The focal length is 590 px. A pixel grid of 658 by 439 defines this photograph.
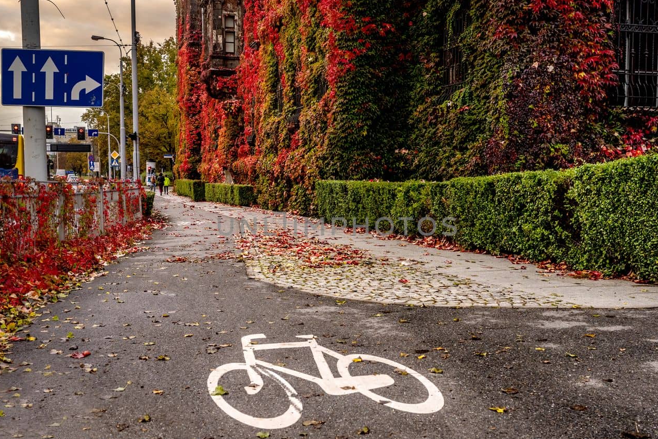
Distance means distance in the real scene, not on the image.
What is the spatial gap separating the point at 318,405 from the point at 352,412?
266mm

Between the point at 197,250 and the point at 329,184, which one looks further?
the point at 329,184

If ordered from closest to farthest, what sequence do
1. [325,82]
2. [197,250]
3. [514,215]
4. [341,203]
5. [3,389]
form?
[3,389]
[514,215]
[197,250]
[341,203]
[325,82]

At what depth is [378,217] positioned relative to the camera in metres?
16.6

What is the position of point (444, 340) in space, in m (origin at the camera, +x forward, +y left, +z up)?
(5.88, -1.15, -1.20)

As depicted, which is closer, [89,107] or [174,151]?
[89,107]

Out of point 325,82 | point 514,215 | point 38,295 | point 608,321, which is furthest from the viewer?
point 325,82

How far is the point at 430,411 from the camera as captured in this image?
13.5ft

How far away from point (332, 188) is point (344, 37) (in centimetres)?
528

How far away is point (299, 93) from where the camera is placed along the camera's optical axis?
27.2m

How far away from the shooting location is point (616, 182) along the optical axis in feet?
29.1

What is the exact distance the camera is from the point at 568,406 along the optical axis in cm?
413

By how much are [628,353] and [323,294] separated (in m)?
4.11

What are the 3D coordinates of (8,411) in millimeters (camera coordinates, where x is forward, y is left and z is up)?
(4241, 2278, -1363)

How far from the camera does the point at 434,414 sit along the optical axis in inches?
159

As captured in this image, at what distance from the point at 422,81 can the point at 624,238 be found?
474 inches

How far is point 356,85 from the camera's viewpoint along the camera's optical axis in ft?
67.2

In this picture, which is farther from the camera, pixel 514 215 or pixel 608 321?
pixel 514 215

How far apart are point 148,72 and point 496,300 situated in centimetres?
7086

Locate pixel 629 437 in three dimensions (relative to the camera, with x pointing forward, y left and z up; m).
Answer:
(3.62, -1.85, -1.34)

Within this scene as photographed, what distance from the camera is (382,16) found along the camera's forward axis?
805 inches

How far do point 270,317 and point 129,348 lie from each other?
5.67 ft

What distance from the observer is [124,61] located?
50914 millimetres
